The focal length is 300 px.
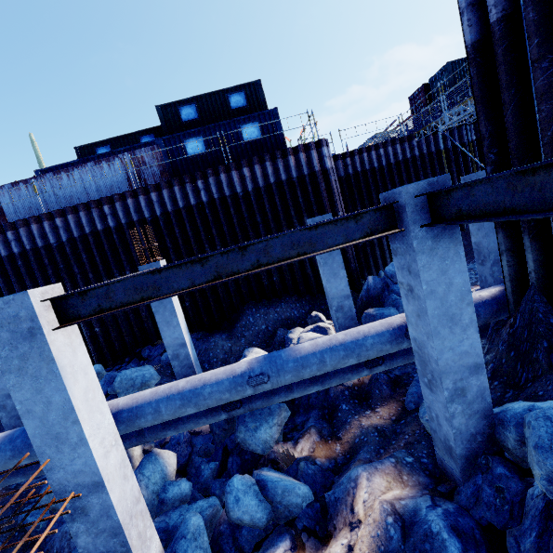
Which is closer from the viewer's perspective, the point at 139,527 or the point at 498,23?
the point at 139,527

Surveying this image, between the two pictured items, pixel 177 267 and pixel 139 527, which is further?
pixel 139 527

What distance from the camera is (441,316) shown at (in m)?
3.76

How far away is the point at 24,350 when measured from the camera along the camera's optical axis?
3315 mm

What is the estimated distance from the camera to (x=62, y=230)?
12.2 m

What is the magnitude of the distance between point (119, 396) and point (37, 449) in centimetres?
624

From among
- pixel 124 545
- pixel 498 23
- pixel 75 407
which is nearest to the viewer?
pixel 75 407

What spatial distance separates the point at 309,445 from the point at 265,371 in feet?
7.72

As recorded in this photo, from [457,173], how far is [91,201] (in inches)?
764

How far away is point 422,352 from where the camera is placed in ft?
13.7

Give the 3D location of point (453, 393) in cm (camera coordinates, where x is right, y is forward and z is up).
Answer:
(230, 391, -152)

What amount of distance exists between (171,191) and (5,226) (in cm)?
680

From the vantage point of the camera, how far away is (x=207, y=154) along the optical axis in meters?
14.7

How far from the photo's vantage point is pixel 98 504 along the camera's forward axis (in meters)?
3.62

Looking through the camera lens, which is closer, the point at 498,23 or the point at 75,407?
the point at 75,407

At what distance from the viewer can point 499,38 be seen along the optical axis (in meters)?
4.41

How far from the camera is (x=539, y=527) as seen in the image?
299 centimetres

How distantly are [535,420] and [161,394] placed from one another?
18.5 ft

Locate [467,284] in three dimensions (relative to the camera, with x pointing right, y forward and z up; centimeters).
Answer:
(237, 374, -10)

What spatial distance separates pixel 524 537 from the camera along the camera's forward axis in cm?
318

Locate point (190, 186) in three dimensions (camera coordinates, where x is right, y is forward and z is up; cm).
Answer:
(-362, 1252, 383)

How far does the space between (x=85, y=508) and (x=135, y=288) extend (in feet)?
9.11

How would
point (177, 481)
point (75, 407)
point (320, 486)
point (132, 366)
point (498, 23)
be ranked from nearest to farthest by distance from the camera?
point (75, 407), point (498, 23), point (320, 486), point (177, 481), point (132, 366)
